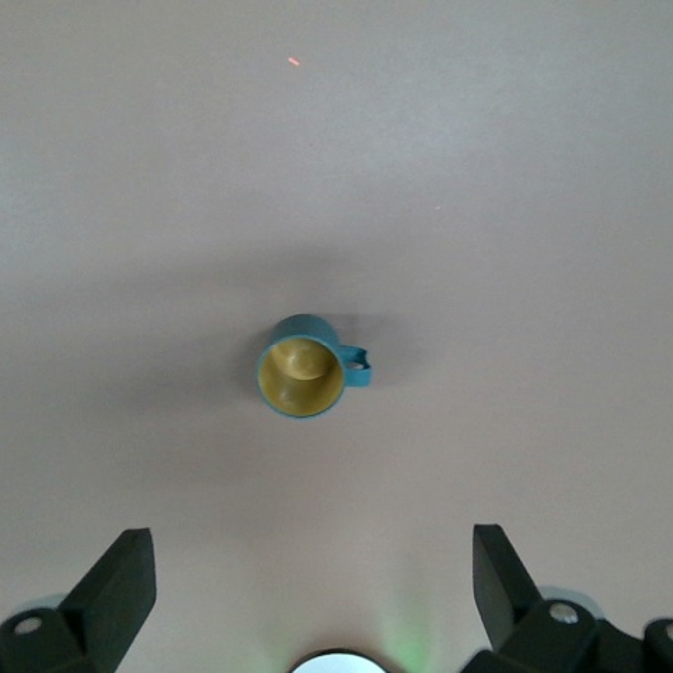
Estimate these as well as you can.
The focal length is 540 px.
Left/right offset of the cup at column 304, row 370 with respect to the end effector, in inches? It's 1.3 inches left.
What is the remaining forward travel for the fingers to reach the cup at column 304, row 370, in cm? 41.5 centimetres in the pointing direction.
